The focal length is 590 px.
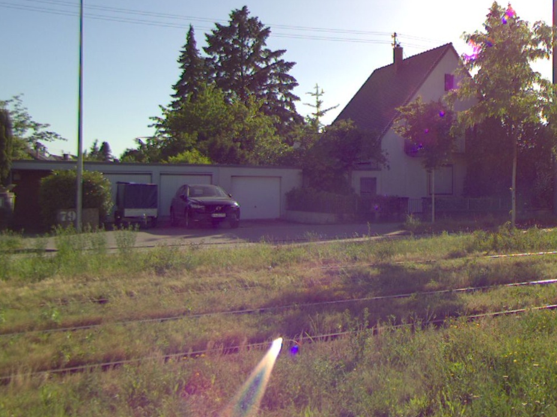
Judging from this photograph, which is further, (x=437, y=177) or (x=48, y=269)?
(x=437, y=177)

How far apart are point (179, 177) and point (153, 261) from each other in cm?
1758

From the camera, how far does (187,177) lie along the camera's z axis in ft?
92.0

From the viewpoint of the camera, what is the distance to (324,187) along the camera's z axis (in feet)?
84.0

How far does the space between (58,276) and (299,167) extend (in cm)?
2131

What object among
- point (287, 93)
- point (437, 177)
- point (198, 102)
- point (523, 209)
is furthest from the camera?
point (287, 93)

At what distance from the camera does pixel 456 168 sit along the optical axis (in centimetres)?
3264

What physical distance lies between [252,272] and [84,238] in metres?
3.91

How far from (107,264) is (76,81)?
12.7m

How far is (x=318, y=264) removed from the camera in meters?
9.83

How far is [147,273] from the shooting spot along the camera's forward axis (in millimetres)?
9029

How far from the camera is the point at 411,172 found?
104 feet

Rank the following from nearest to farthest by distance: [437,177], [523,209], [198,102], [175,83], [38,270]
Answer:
[38,270], [523,209], [437,177], [198,102], [175,83]

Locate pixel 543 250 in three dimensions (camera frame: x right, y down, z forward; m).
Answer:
(5.12, 0.81, 10.82)

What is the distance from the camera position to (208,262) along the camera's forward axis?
10.5m

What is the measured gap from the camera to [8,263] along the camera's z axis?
33.0 ft

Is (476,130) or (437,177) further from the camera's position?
(437,177)

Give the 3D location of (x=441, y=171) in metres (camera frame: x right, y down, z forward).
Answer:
(9.08, -1.95, 32.17)

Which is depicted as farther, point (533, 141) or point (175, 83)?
point (175, 83)

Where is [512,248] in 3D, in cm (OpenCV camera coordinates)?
(466, 80, 1132)

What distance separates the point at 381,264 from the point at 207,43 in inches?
2733

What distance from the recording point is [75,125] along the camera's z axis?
70.1 feet

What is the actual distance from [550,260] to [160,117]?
35088 millimetres
